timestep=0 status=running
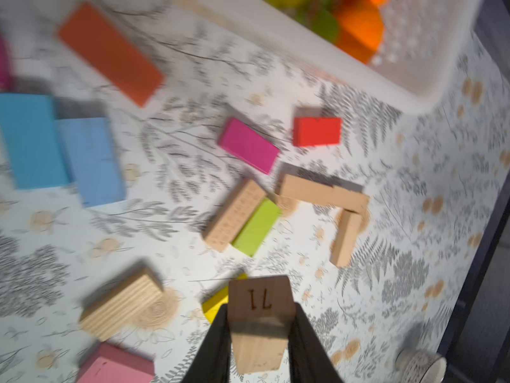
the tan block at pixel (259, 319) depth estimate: 8.0 centimetres.
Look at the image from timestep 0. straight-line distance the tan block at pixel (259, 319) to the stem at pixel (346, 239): 25.3 centimetres.
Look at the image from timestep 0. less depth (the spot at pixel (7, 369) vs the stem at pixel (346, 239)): The spot at pixel (7, 369).
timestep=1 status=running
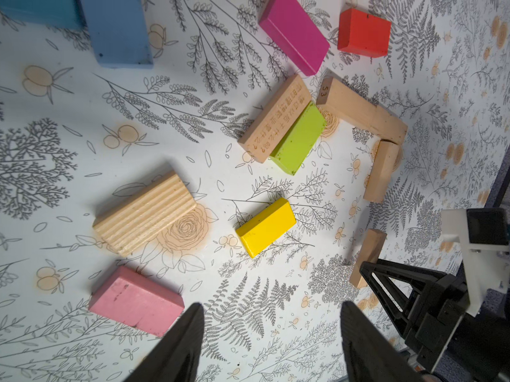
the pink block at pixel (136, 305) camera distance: 16.7 centimetres.
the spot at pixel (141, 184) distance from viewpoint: 16.2 centimetres.
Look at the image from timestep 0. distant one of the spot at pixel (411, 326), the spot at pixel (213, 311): The spot at pixel (411, 326).
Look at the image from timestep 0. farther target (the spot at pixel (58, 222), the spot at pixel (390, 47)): The spot at pixel (390, 47).
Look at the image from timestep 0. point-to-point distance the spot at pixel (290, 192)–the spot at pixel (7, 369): 28.1 centimetres.
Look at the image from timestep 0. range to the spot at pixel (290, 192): 24.0 centimetres.
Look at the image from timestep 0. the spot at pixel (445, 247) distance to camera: 47.1 centimetres.
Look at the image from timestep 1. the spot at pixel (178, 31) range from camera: 14.8 centimetres.
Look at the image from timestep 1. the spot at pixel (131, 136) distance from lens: 15.2 centimetres.
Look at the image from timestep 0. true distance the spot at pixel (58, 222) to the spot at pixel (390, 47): 31.5 centimetres.
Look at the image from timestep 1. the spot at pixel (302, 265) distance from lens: 26.3 centimetres.
